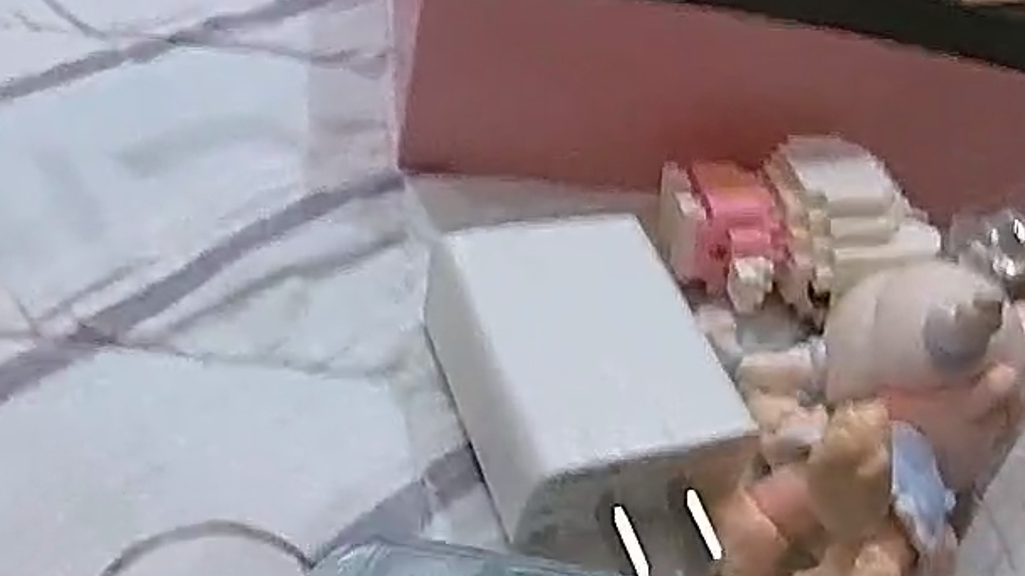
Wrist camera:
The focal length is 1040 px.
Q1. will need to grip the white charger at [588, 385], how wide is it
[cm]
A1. Maybe 4.1 centimetres.

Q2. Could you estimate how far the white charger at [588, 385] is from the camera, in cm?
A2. It's roughly 15.5 centimetres from the lens.

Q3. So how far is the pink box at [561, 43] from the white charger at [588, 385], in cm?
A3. Approximately 7.8 centimetres.

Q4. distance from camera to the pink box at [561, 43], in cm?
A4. It's about 19.7 centimetres away.

